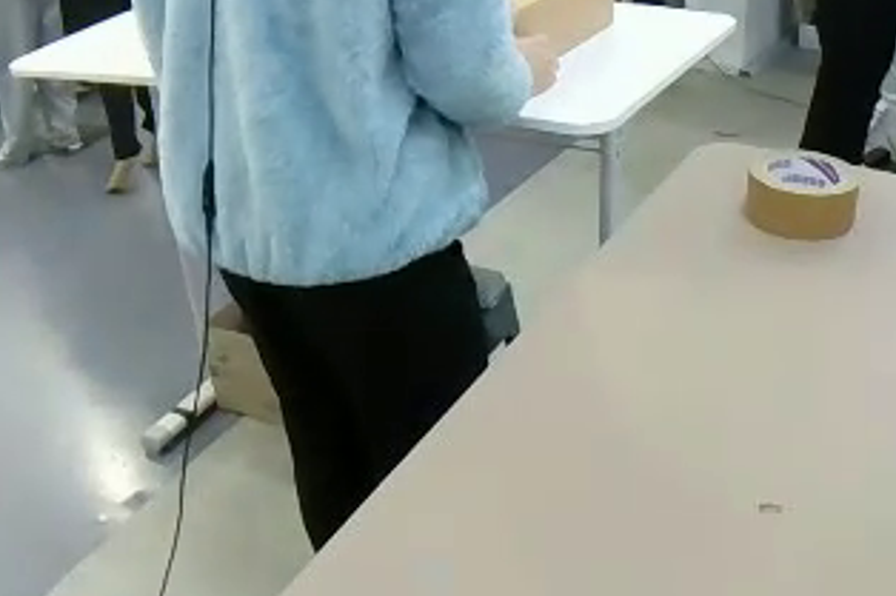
The depth of the tape roll near (803, 195) is thirty-six inches.
The estimated width of the tape roll near (803, 195) is four inches.
